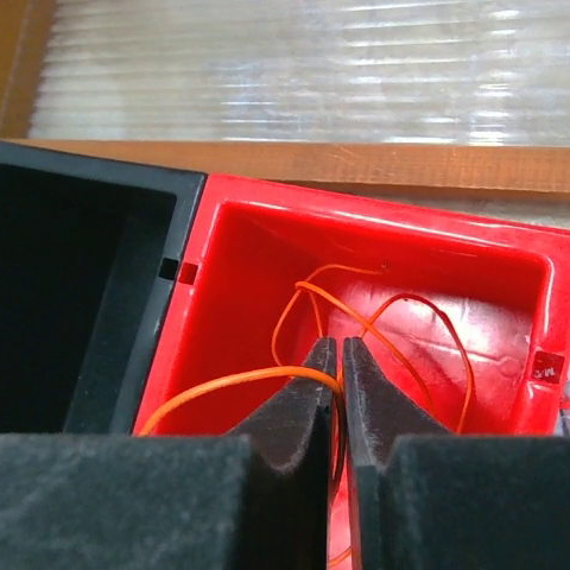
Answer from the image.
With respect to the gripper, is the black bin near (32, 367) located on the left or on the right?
left
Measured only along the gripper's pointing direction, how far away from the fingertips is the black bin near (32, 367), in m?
0.047 m
